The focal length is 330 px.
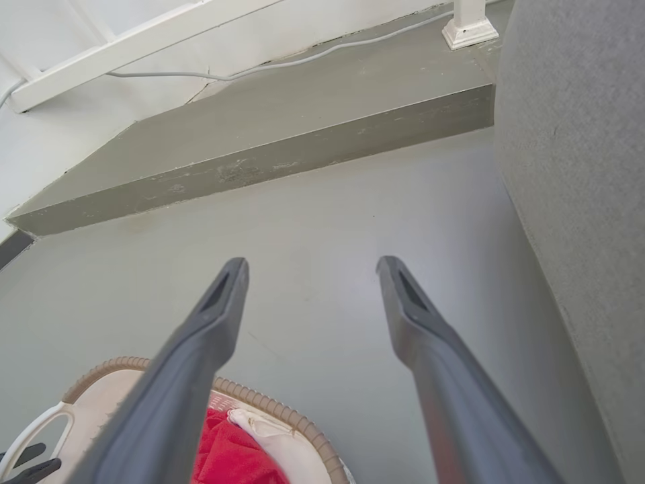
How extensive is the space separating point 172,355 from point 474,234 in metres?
0.413

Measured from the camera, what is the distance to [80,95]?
674 millimetres

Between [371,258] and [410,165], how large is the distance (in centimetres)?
17.4

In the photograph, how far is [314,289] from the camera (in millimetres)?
441

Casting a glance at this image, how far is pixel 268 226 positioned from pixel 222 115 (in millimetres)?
277

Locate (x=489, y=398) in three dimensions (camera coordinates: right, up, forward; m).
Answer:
(0.032, -0.030, 0.063)

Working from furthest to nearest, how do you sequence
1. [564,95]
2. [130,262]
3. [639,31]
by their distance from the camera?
[130,262] → [564,95] → [639,31]

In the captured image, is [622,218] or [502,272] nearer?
[622,218]

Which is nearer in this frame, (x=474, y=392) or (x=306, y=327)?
(x=474, y=392)

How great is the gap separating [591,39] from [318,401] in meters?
0.362

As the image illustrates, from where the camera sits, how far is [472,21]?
1.684 feet

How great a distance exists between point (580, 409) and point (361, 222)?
1.004 feet

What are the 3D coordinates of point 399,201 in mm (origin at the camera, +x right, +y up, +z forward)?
(112, 59, 482)

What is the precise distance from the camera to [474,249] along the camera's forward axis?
0.406 meters

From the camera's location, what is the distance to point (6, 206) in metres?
0.670

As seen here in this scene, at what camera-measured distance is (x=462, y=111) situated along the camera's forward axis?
0.490 metres

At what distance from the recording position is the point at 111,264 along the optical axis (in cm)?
60.0

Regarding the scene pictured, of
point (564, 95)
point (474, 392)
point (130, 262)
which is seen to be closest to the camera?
point (474, 392)

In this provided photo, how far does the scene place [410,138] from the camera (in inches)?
20.77

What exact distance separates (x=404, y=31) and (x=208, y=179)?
1.501 ft

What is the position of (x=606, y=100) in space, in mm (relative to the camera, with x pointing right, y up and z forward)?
(137, 68, 160)

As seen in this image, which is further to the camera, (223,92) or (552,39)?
(223,92)

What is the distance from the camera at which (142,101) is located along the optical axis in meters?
0.760
